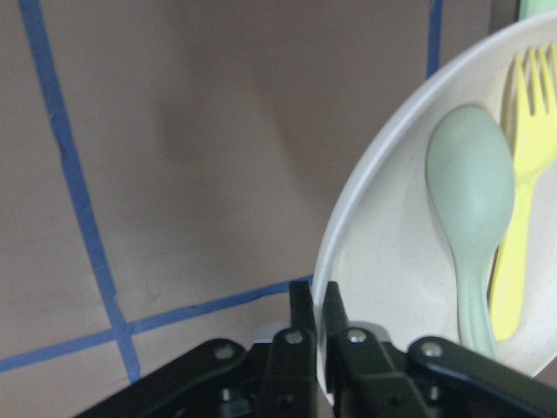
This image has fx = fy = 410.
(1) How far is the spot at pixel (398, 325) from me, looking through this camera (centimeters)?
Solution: 19 cm
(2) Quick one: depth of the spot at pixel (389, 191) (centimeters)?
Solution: 17 cm
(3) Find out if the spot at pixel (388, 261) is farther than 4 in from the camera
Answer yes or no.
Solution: yes
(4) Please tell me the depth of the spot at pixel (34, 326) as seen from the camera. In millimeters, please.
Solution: 265 mm
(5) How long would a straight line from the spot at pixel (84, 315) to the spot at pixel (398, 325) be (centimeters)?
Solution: 20 cm
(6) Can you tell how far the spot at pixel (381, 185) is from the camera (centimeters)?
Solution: 16 cm
